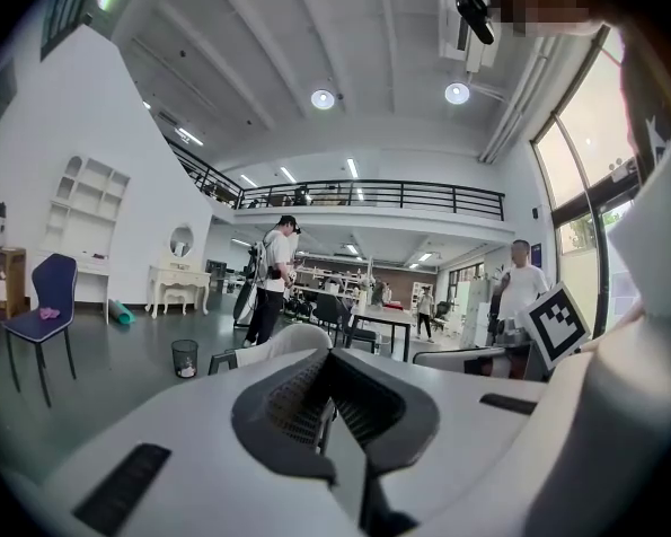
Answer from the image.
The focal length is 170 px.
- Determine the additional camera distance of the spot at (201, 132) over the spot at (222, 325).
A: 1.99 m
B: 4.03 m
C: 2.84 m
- A
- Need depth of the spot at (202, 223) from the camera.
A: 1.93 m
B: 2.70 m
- B
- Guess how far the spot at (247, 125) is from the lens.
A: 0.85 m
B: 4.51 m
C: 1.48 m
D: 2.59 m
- B
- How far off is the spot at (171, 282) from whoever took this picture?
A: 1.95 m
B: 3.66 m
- A
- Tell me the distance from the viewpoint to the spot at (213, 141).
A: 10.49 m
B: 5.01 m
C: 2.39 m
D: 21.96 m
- B
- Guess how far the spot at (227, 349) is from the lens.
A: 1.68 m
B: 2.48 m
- A
